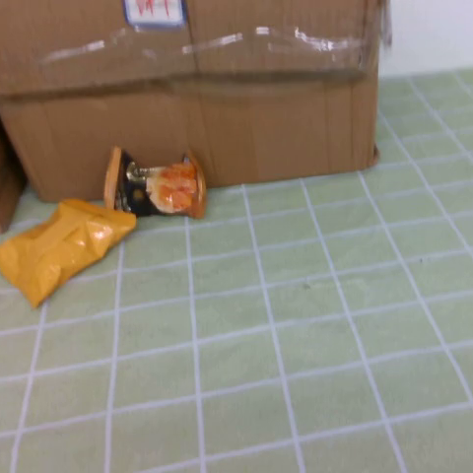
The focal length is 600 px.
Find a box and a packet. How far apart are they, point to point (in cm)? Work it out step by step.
Box: pixel (7, 177), depth ≈ 47.9 cm
Packet: pixel (40, 258), depth ≈ 40.3 cm
Difference in the image plane ≈ 8.7 cm
Depth difference = 47.9 − 40.3 = 7.6 cm
Distance = √(difference in the image plane² + depth difference²) = √(8.7² + 7.6²) = 11.6 cm
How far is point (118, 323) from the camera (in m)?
0.381
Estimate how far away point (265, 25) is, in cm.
40.4
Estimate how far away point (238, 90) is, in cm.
43.8
